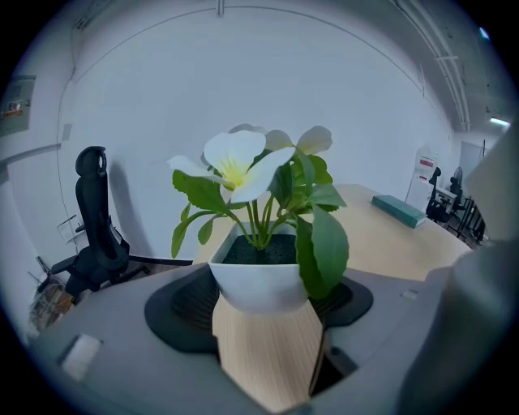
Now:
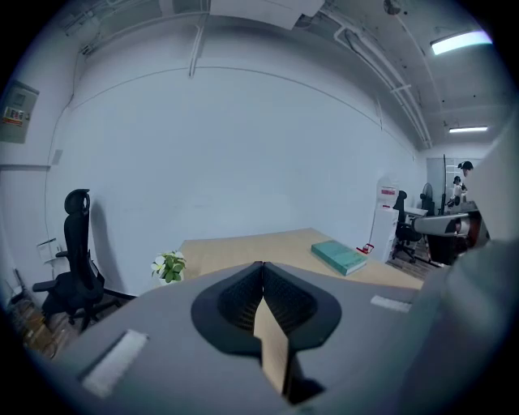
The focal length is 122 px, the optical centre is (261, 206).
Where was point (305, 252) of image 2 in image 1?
[365, 204]
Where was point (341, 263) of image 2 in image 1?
[411, 215]
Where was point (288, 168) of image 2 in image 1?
[338, 114]
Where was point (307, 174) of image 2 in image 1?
[357, 124]
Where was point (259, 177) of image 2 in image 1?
[309, 119]
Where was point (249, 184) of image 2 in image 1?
[298, 126]
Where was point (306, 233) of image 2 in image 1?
[354, 188]
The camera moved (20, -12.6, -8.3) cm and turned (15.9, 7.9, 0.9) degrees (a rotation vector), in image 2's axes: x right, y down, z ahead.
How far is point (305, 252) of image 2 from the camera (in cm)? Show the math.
Same point in image 1: (365, 204)
Lens distortion: too large to triangulate
Depth ≈ 62.0 cm
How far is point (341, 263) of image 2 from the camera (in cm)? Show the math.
Same point in image 1: (411, 215)
Lens distortion: too large to triangulate
Depth ≈ 43.7 cm
